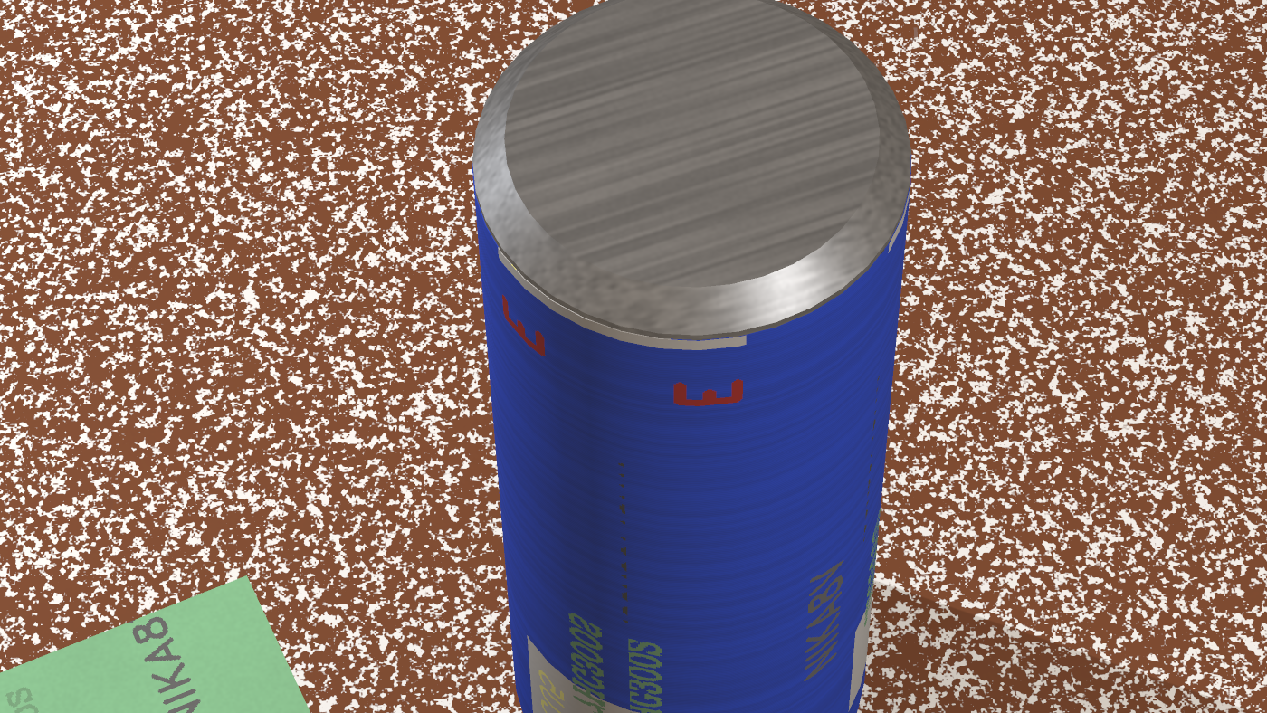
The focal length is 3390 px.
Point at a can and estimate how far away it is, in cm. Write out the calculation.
Location: (690, 354)
Edges: (488, 356), (894, 356)
Size in the image = 894 - 488 = 406 px
Real size ≈ 5.1 cm
Depth = focal length × real size / size in the image = 3390 × 5.1 / 406 = 42.6 cm
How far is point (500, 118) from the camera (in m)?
0.41
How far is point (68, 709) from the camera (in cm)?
48.0
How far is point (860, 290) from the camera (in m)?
0.40
